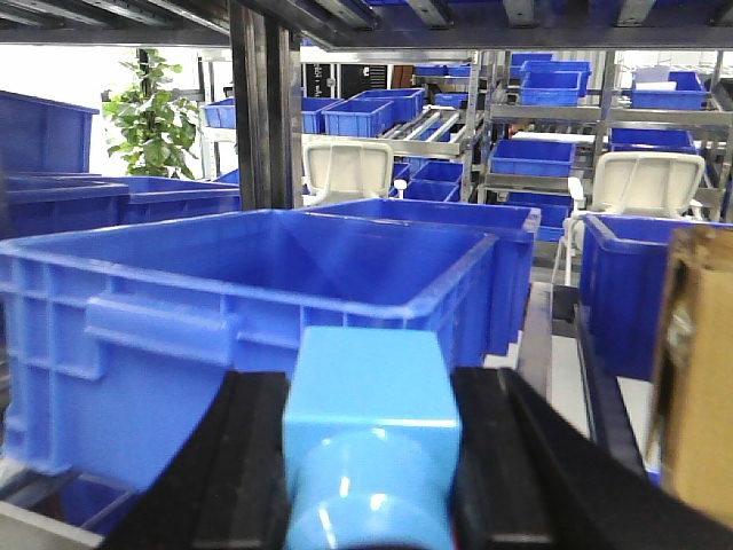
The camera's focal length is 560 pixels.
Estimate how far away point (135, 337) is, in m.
0.355
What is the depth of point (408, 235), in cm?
72.0
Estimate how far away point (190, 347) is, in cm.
33.9
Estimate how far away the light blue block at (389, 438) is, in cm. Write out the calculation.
Real size ≈ 3.0 cm
Endpoints: (283, 438), (459, 438)
Apparent size = 459 - 283 = 176 px
Distance from the camera = focal length · real size / apparent size = 560 · 3.0 / 176 = 9.5 cm
